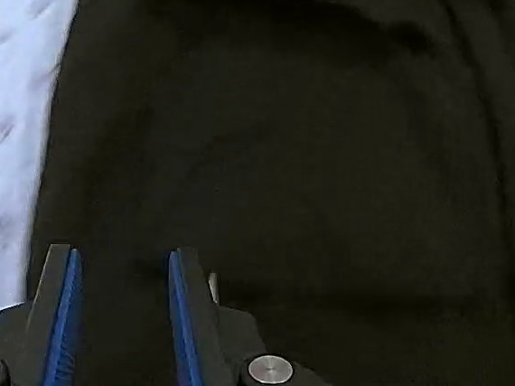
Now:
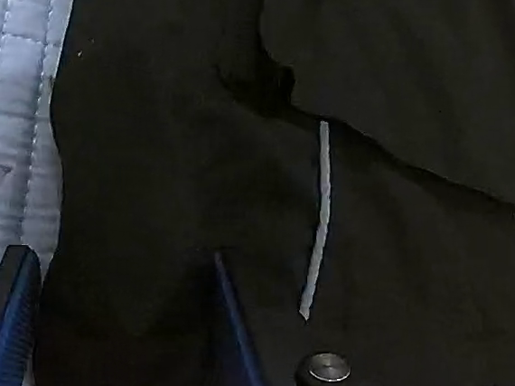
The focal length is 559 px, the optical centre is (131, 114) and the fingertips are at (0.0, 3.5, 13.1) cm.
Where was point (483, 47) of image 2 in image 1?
[398, 166]
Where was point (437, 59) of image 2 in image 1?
[335, 199]
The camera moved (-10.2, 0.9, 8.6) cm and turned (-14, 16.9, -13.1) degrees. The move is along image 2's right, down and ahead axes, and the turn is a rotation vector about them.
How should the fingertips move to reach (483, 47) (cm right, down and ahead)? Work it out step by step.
Match in image 1: (398, 166)
Lens distortion: too large to triangulate
Depth by eye ≈ 20.7 cm
Right of the camera ≈ 15.4 cm
Down from the camera ≈ -2.9 cm
Offset = (right, down, depth) - fingertips = (15.4, -2.9, 20.7) - (0.0, 3.5, 13.1) = (15.4, -6.4, 7.6) cm
Between the fingers? no
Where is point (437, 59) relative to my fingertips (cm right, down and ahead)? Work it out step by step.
Match in image 1: (335, 199)
Lens distortion: too large to triangulate
Depth by eye ≈ 18.6 cm
Right of the camera ≈ 11.5 cm
Down from the camera ≈ -2.1 cm
Offset = (right, down, depth) - fingertips = (11.5, -2.1, 18.6) - (0.0, 3.5, 13.1) = (11.5, -5.6, 5.5) cm
Between the fingers? no
